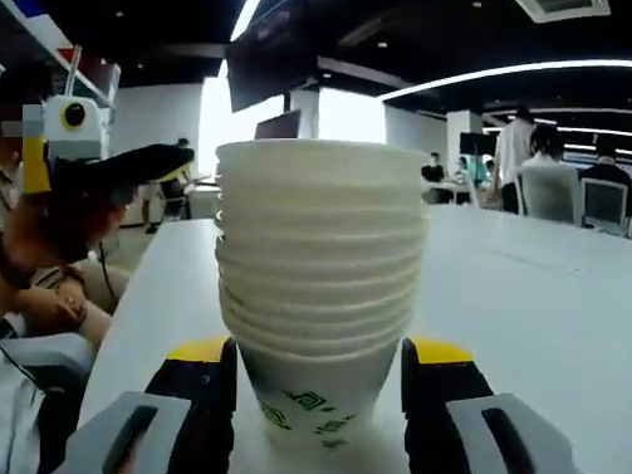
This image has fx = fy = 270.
Operator: Estimate the distance that separates pixel (396, 4) and pixel (97, 135). Report lengths in centimetres. Roughly is fine.
Robot: Around 368 cm, point to point.
Operator: How much distance separates the camera from pixel (390, 238)? Report lengths in centimetres. Roughly is fine.
Robot: Depth: 7 cm.
Operator: Now find how far pixel (390, 238) is from pixel (432, 362). Report lengths in centimetres. Roughly is fine.
Robot: About 5 cm apart.
